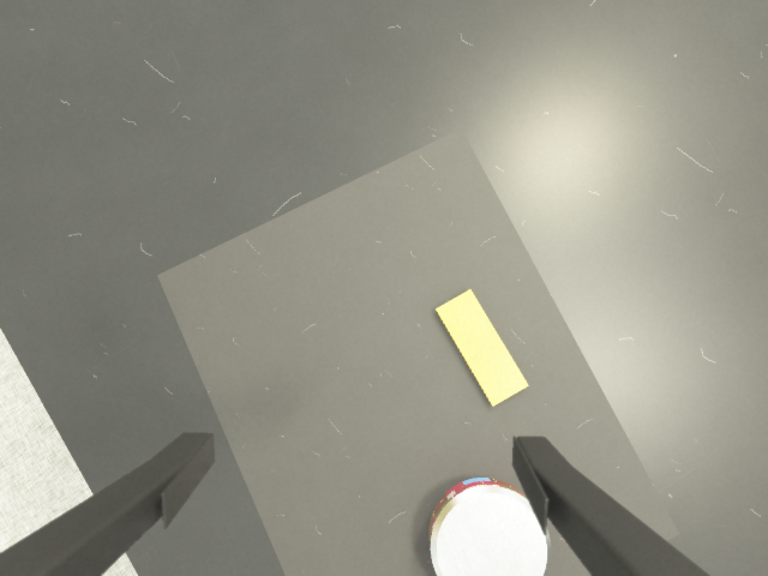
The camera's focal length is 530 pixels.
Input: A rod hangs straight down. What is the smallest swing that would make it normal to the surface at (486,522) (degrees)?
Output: 0
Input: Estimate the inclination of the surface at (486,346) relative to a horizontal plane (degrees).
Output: 0
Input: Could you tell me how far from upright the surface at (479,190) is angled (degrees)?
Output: 90
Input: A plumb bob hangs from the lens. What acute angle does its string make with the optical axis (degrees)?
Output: 8
